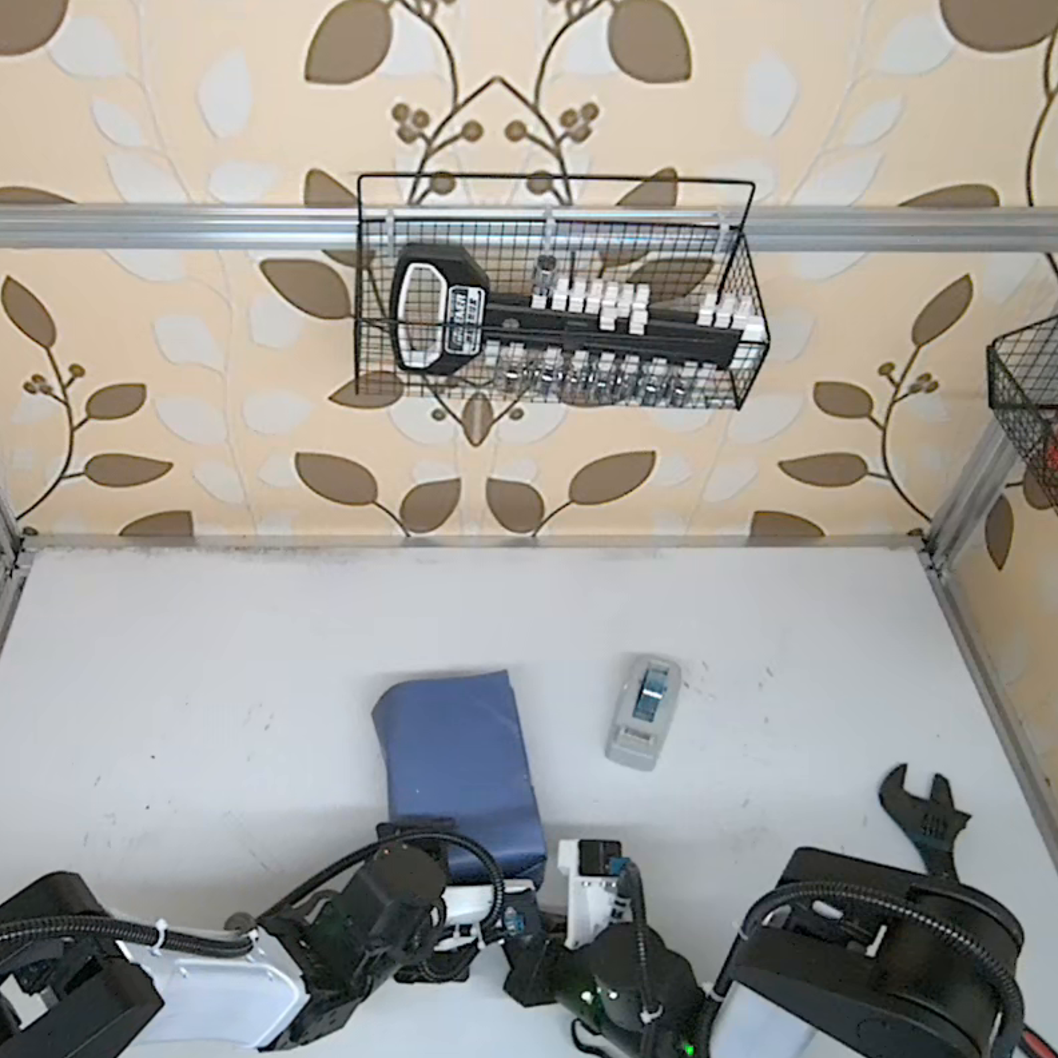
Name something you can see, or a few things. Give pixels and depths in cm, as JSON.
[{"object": "black socket set holder", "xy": [446, 319], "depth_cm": 85.9}, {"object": "black adjustable wrench", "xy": [931, 824], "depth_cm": 96.7}]
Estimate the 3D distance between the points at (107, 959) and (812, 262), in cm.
90.0
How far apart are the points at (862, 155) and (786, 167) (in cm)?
6.7
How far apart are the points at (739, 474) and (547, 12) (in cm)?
56.6
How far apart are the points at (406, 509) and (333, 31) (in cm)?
54.2
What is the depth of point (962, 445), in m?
1.15
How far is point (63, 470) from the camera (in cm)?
118.6
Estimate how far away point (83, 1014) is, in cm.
46.3
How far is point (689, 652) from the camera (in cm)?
110.9
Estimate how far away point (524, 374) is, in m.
0.90
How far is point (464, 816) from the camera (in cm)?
91.7
